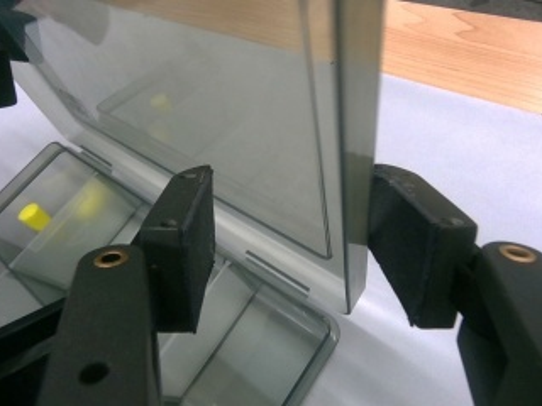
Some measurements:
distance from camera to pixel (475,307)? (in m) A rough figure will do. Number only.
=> 0.07
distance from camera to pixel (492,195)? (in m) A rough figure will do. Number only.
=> 0.18
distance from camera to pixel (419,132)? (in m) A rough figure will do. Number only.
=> 0.21
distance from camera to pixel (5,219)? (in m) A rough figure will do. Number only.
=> 0.21
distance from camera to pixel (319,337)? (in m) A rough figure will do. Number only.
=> 0.17
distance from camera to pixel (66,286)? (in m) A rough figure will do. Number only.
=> 0.21
